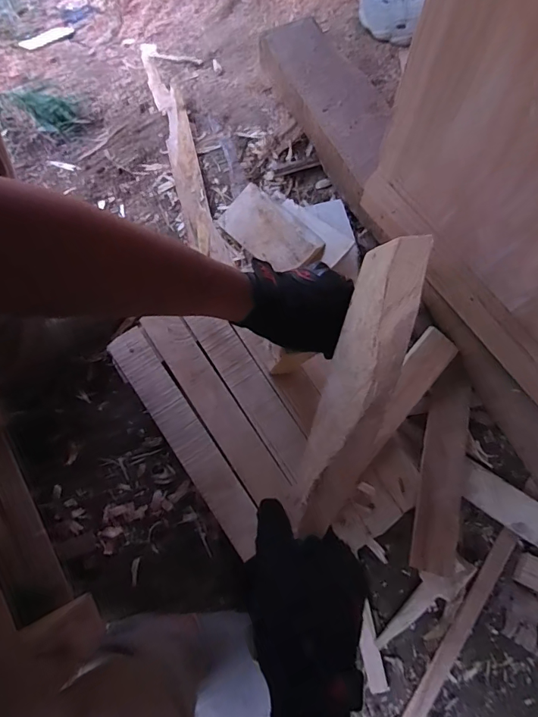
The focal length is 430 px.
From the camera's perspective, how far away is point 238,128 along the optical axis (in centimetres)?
82.9

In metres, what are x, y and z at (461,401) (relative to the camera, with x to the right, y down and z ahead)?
(0.297, 0.066, 0.663)

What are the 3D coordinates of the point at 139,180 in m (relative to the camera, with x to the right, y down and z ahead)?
(-0.241, -0.330, 0.795)

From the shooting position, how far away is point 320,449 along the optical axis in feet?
1.186

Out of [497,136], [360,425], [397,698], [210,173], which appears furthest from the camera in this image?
[210,173]

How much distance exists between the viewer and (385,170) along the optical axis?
0.591 m

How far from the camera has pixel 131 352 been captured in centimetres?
62.0

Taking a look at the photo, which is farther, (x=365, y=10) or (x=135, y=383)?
(x=365, y=10)

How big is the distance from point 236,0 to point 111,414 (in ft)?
3.389

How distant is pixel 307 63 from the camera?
2.364ft

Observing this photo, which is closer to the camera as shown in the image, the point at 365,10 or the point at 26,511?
the point at 26,511

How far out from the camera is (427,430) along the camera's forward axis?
636mm

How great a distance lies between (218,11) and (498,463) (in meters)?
1.185

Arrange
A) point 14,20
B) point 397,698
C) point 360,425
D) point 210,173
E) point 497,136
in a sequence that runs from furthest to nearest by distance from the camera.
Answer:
point 14,20 → point 210,173 → point 397,698 → point 497,136 → point 360,425

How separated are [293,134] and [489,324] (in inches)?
19.09

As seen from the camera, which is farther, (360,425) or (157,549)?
(157,549)

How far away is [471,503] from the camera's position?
2.052 feet

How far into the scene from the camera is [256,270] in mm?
409

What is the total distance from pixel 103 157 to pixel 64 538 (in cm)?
68.5

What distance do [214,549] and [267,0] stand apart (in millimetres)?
1183

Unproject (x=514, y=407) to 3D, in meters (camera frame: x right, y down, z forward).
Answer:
(0.347, 0.069, 0.605)

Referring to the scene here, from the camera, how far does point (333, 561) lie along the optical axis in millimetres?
332

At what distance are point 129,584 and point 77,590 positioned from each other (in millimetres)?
68
